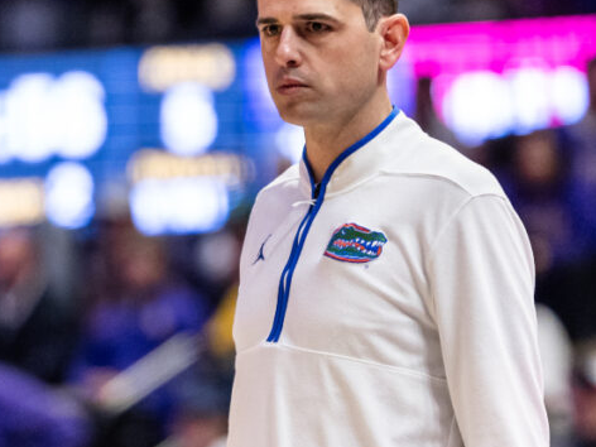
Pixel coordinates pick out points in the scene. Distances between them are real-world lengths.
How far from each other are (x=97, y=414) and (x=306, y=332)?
13909 mm

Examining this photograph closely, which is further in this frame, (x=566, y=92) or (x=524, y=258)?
(x=566, y=92)

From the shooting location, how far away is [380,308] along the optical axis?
5172 millimetres

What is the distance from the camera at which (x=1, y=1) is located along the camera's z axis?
24.2 metres

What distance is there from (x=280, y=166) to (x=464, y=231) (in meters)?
14.6

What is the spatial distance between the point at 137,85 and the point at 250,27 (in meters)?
0.83

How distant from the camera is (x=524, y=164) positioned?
1934 cm

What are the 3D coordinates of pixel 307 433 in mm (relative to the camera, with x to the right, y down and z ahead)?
(14, 304, 5172)

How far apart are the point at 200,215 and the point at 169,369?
1.94 metres

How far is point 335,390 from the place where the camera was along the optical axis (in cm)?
516

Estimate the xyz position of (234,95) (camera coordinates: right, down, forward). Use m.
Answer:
(-0.38, -0.77, 21.53)

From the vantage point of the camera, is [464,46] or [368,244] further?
[464,46]

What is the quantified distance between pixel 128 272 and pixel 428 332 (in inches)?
582

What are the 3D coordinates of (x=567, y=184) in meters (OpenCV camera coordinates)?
(1.47, -0.21, 19.50)

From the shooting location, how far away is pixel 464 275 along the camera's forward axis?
508 cm

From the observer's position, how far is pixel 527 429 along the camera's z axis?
5035 mm

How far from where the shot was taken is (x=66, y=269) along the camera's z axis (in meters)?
21.0

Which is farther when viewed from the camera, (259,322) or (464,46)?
(464,46)

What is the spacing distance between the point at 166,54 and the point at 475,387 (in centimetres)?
1682

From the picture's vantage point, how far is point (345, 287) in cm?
522

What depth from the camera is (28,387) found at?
18031mm
